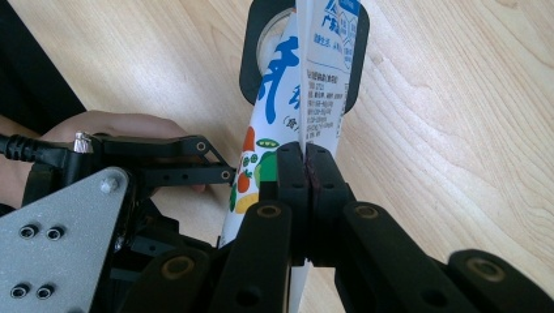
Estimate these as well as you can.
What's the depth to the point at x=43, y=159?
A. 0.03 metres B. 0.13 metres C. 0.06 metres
B
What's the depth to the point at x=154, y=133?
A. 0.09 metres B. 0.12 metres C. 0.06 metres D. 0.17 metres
D
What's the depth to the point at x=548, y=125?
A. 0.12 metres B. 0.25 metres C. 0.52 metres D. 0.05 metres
B
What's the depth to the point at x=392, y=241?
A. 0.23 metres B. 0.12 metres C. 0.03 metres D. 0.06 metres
D
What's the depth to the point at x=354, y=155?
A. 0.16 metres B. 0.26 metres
B
